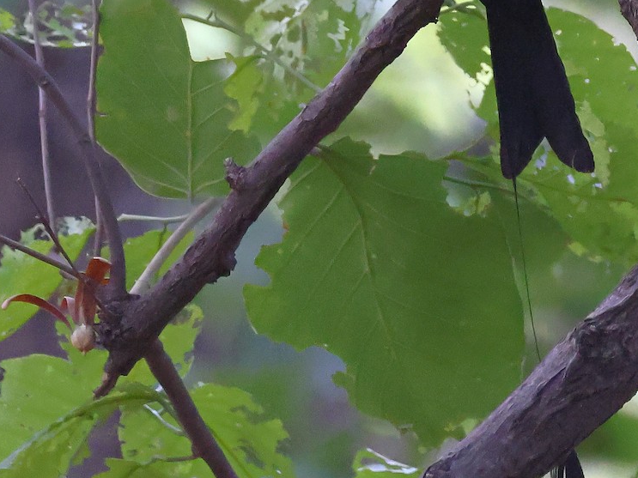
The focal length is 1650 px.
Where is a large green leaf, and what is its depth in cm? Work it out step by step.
Location: (394, 290)
Edge pixels: (300, 172), (489, 409)
Apparent span = √((489 − 300)² + (409 − 172)²) = 303 px
Actual span ≈ 17.2 cm
Distance from the camera = focal length × actual span ÷ apparent span = 1650 × 17.2 ÷ 303 = 93.7 cm
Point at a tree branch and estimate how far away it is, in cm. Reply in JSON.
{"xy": [328, 114], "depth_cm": 86.8}
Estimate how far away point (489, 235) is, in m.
0.94
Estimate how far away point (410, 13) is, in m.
0.88
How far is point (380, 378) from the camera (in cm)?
93.2
